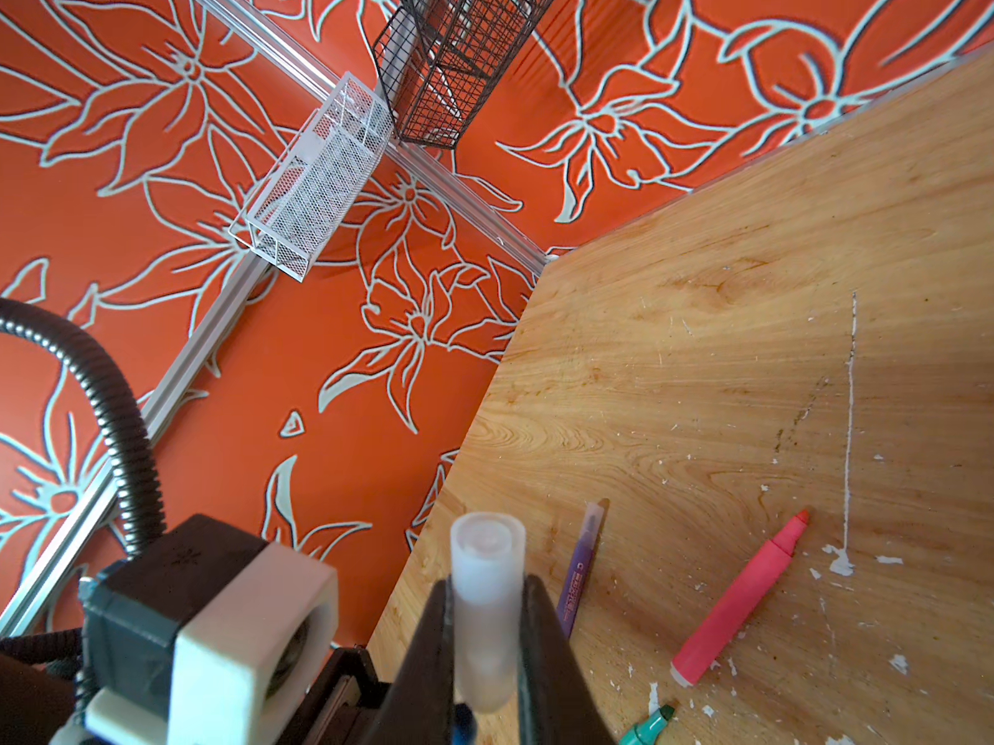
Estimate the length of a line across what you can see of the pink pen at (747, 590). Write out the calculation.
Physical size ≈ 12.3 cm
Endpoints: (677, 681), (808, 513)
Size in pixels = √((808 - 677)² + (681 - 513)²) = 213 px
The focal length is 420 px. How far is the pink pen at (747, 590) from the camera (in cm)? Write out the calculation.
Distance from the camera = focal length × physical size / size in pixels = 420 × 12.3 / 213 = 24.3 cm
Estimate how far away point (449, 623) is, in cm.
7.8
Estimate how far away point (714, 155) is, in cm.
50.7
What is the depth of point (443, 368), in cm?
78.2
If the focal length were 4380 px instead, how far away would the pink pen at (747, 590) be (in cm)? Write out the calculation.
Distance from the camera = focal length × physical size / size in pixels = 4380 × 12.3 / 213 = 252.9 cm
